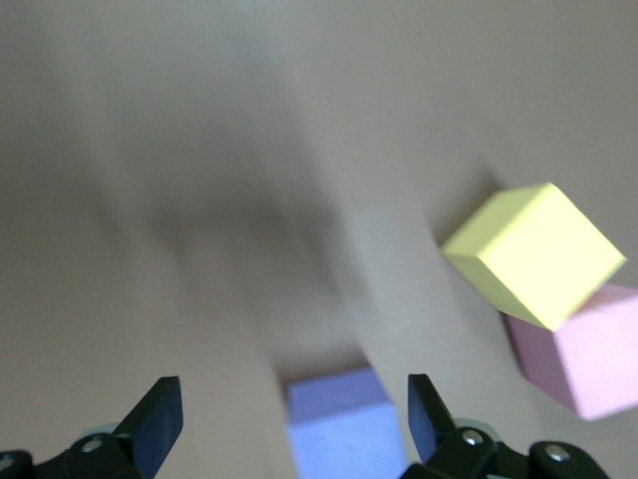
> How much is the width of the yellow foam cube in cm?
8.7
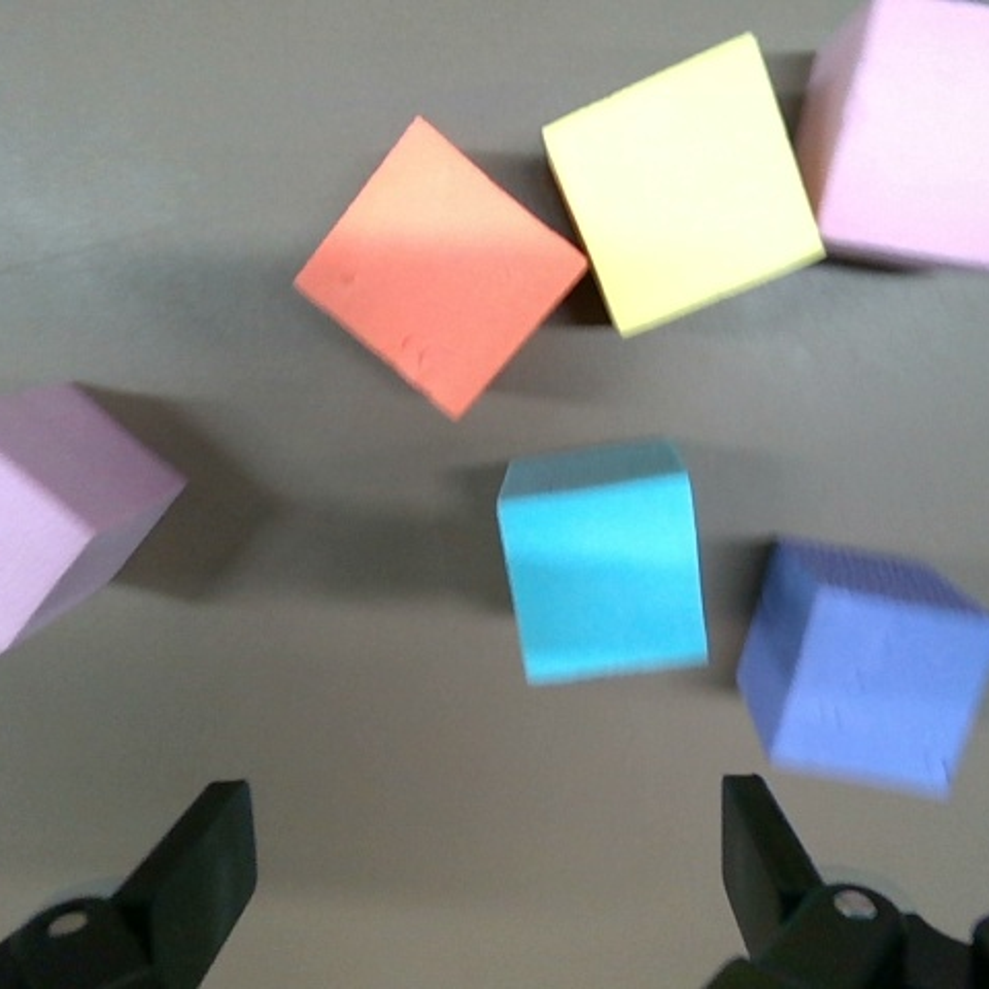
> How much is the width of the orange block near (x=435, y=268) in cm?
6.2
